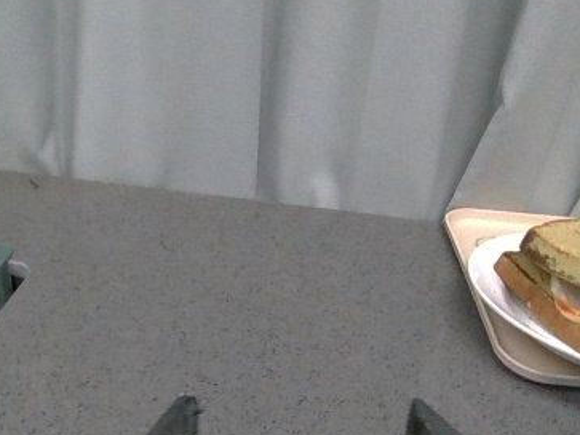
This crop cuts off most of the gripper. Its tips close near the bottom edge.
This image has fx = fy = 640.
How far to the side of the end effector does the egg slice near <574, 301> lie?
Answer: right 0.242 meters
What's the z-distance of the egg slice near <574, 301> from the camera?
Answer: 0.467 meters
